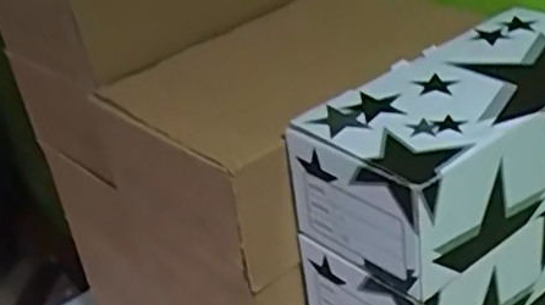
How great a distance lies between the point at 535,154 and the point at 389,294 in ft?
0.462

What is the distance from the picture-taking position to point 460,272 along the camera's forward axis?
0.499m

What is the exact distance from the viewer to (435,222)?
1.485 feet

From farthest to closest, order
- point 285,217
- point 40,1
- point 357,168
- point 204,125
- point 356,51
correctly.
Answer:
point 356,51 → point 204,125 → point 40,1 → point 285,217 → point 357,168

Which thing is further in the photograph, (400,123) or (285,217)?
(285,217)

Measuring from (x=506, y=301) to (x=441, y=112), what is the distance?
6.65 inches

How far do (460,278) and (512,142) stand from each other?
0.100 m

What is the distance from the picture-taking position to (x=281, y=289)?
0.581m

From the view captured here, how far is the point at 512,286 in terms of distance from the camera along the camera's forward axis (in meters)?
0.560

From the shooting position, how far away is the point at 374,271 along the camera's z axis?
0.504 metres

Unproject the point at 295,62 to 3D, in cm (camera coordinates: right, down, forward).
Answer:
(2.5, -10.0, 82.5)

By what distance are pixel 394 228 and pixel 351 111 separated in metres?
0.096

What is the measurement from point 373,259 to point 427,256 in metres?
0.046

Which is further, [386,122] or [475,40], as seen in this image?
[475,40]

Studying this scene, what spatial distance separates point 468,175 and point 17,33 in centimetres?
45.9

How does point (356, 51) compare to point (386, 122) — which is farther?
point (356, 51)

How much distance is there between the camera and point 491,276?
53.2cm

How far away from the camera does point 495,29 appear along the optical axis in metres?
0.602

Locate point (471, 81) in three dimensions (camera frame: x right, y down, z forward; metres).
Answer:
(0.147, -0.053, 0.540)

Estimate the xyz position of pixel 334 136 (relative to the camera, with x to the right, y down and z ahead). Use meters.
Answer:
(0.041, -0.011, 0.491)

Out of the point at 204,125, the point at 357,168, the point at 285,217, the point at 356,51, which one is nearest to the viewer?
the point at 357,168

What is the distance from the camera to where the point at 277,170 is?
1.693ft

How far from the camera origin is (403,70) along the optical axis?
0.559m
